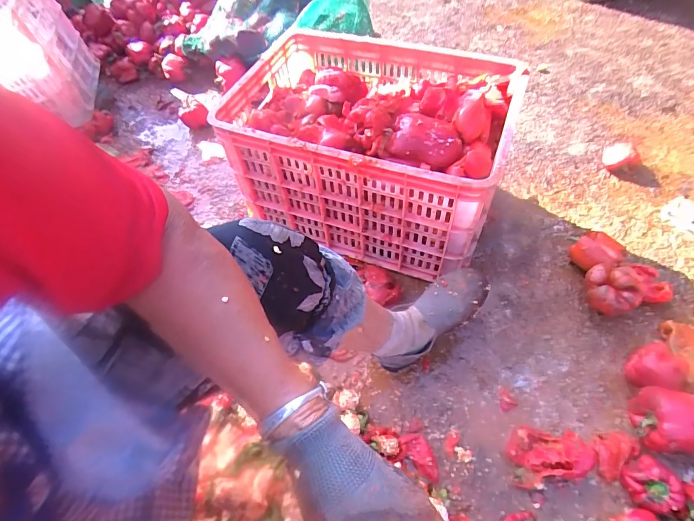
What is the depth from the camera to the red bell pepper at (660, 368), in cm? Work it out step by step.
Edge pixels: (624, 367), (688, 367)
True size across the view ≈ 10.7 cm
Size in the image = 688 − 624 = 64 px
Focal length ≈ 400 px
Depth = focal length × true size / size in the image = 400 × 10.7 / 64 = 66.9 cm
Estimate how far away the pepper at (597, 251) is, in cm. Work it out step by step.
Edge pixels: (570, 260), (623, 246)
True size across the view ≈ 11.0 cm
Size in the image = √((623 − 570)² + (260 − 246)²) = 55 px
Depth = focal length × true size / size in the image = 400 × 11.0 / 55 = 80.0 cm
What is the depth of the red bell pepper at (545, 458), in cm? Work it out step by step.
Edge pixels: (506, 455), (596, 455)
True size across the view ≈ 14.0 cm
Size in the image = 596 − 506 = 90 px
Depth = focal length × true size / size in the image = 400 × 14.0 / 90 = 62.2 cm
